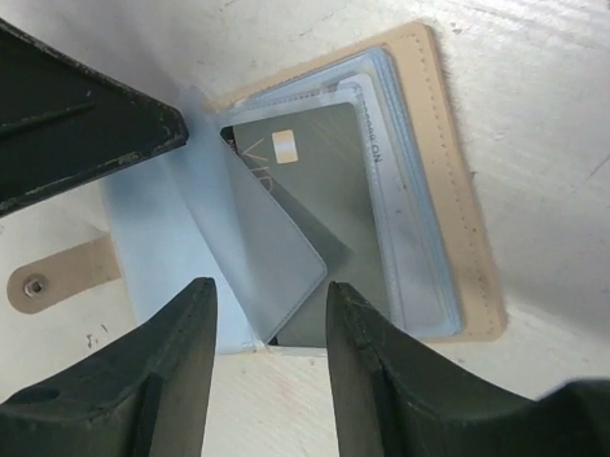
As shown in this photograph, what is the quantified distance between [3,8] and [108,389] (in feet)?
0.825

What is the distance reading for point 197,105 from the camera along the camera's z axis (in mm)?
221

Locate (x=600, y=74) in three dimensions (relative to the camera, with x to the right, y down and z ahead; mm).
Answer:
(81, -42, 157)

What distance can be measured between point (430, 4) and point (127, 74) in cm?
12.9

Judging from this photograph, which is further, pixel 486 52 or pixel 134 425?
pixel 486 52

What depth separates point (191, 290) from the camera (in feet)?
0.430

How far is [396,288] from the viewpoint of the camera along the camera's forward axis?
0.202 m

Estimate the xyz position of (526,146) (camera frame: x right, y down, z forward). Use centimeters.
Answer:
(6.6, -2.4, 17.0)

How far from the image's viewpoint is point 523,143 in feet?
0.559

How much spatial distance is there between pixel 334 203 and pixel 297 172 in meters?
0.017

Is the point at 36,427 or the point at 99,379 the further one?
the point at 99,379

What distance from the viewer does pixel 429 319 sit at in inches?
7.86

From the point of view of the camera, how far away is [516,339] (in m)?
0.187

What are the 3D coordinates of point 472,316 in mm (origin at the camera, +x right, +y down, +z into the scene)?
(56, 30, 192)

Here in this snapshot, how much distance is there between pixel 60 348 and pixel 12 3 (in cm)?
18.1

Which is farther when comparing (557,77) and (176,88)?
(176,88)

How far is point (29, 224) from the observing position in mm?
292

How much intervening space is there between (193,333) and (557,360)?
13.0 centimetres

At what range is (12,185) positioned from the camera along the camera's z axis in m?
0.170

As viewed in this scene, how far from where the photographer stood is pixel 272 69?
202mm

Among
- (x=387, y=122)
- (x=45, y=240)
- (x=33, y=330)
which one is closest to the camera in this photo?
(x=387, y=122)

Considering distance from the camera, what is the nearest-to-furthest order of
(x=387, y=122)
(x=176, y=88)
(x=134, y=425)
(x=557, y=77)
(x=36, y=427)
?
(x=36, y=427)
(x=134, y=425)
(x=557, y=77)
(x=387, y=122)
(x=176, y=88)

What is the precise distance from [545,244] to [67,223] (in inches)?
8.57
